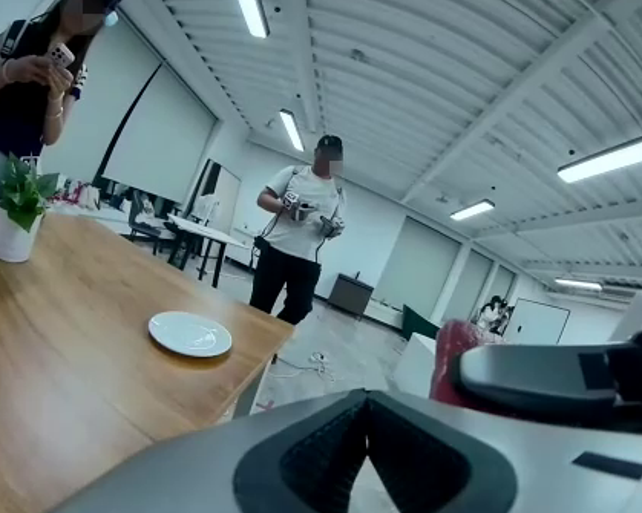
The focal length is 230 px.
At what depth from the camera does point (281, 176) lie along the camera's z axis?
160.6 centimetres

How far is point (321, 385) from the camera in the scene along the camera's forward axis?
180.2cm

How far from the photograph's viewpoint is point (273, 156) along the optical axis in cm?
499.2

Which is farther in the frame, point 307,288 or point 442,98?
point 442,98

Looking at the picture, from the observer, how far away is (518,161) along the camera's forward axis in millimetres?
2040

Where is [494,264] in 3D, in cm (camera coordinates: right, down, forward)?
(362.5, 11.2, 402.1)

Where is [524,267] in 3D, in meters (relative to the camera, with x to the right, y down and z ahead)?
(4.264, 0.159, 3.718)

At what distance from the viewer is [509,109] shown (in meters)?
1.43

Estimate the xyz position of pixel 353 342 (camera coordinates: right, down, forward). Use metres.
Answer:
(0.440, 1.240, 3.160)

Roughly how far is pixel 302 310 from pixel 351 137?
3.10m

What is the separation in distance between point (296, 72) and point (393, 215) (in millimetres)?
3133

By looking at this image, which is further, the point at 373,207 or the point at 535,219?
the point at 373,207

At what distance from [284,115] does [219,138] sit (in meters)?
1.95

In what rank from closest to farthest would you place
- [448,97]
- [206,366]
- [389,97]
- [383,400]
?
[383,400] → [206,366] → [448,97] → [389,97]

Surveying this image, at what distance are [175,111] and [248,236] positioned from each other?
2678 millimetres

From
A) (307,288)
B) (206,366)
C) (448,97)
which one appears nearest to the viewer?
(206,366)

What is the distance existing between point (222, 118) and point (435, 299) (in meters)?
5.48

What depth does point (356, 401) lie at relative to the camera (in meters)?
0.09

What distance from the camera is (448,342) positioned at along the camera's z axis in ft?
0.36

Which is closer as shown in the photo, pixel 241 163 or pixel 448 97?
pixel 448 97

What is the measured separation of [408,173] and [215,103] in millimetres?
3635

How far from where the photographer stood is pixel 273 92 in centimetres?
320.2

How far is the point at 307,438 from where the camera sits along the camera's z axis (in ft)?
0.20
